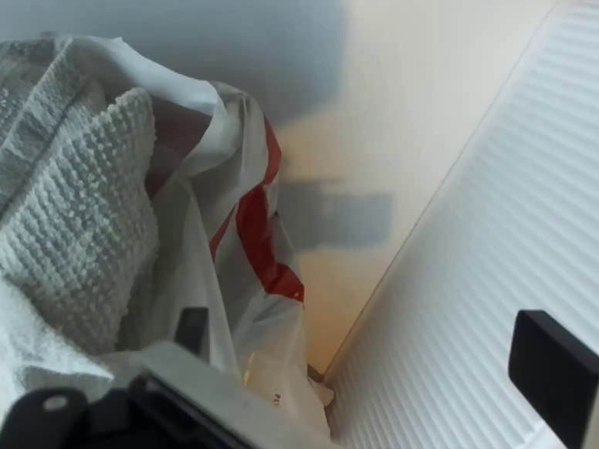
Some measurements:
> Estimate how far from the lens pixel [494, 321] is. Measure in inches. Roughly is fine.
10
> Pick the farther one: pixel [568, 309] or pixel [475, 198].
pixel [475, 198]
> What's the distance from my viewpoint to pixel [321, 218]? Measure in inches. Roughly is fine.
14
> Out of pixel [404, 210] and pixel [421, 367], which is closer in?
pixel [421, 367]
> Work out how far pixel [373, 76] is from the camera's viewpoint. Measure in inches. Roughly is fine.
13
